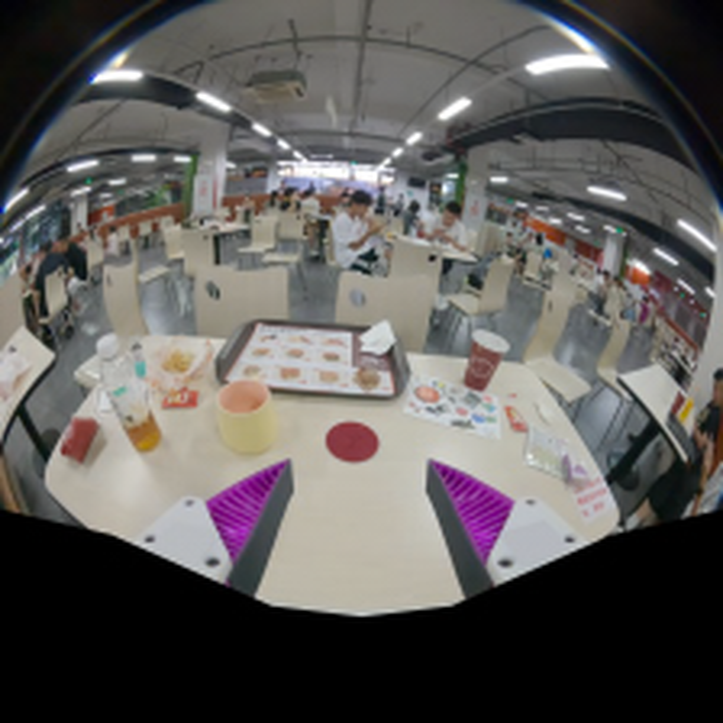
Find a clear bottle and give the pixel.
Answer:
(111, 376)

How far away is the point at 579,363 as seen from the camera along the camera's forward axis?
2.715m

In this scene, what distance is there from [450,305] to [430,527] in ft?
6.692

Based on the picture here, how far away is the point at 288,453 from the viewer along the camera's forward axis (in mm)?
427

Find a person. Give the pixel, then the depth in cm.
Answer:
[350,237], 247.5 cm

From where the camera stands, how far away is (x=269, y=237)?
10.690 feet

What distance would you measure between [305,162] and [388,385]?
319.03 inches

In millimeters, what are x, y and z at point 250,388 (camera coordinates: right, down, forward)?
(-183, 46, 437)

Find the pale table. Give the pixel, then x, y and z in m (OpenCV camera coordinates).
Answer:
(356, 550), at (-0.007, 0.242, 0.301)

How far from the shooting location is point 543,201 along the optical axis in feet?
18.958

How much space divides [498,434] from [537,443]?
3.67 inches

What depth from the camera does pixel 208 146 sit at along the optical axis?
4798 mm

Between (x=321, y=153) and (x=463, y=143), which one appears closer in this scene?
(x=463, y=143)

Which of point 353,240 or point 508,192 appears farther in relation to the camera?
point 508,192

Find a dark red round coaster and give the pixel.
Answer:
(353, 443)

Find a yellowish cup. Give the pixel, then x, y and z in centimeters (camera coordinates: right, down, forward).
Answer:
[246, 414], at (-16.3, 7.7, 37.3)

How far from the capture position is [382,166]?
651.2 cm

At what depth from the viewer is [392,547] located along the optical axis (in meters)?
0.309

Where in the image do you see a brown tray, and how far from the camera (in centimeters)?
[308,359], 64.5 centimeters

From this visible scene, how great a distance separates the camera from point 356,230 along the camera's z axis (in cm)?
244.9

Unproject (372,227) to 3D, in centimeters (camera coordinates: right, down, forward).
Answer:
(10.0, -122.8, 240.8)

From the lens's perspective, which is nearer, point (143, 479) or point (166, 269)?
point (143, 479)

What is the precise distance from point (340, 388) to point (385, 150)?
822.8cm
